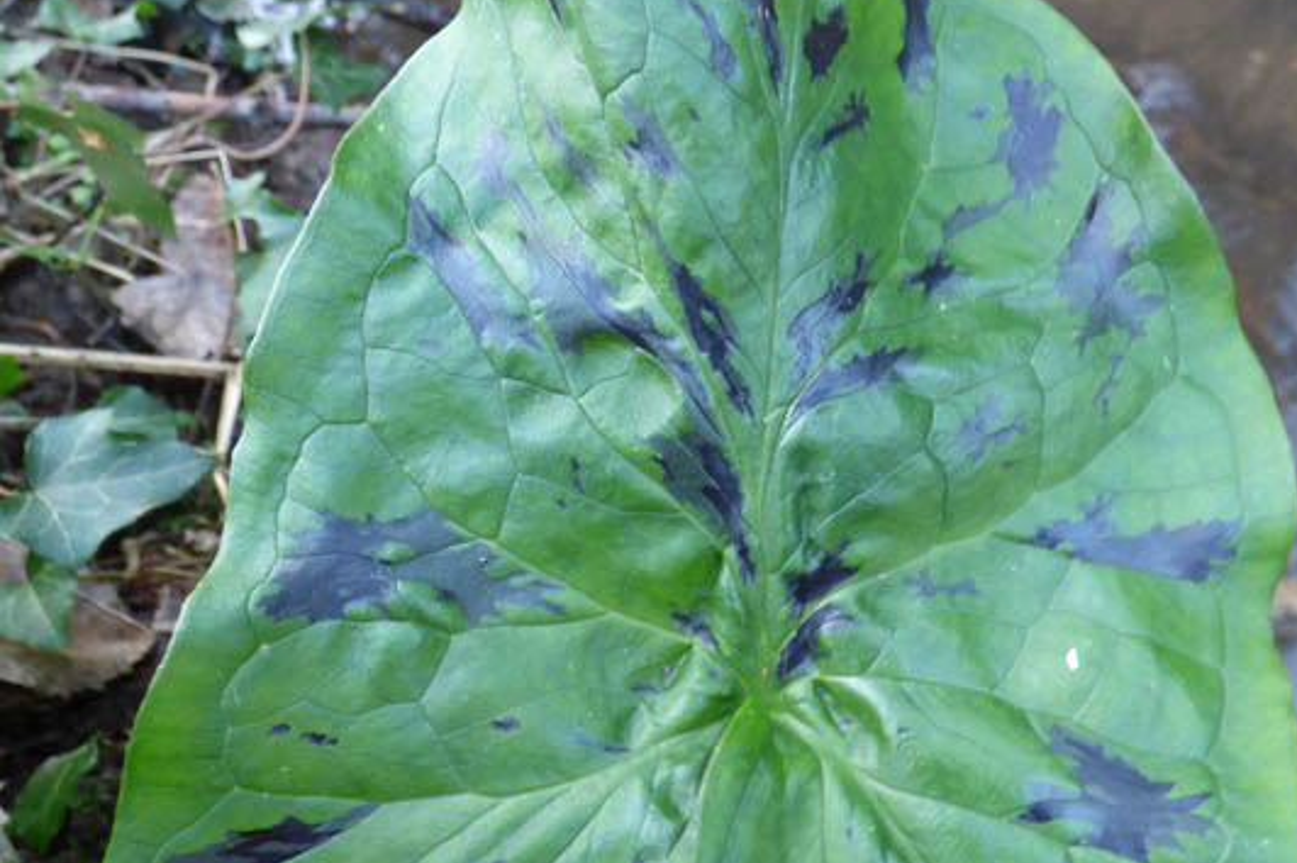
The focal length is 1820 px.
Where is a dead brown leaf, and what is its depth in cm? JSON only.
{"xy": [188, 279], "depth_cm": 28.8}
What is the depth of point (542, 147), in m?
0.163
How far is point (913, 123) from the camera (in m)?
0.172
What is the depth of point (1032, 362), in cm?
17.0
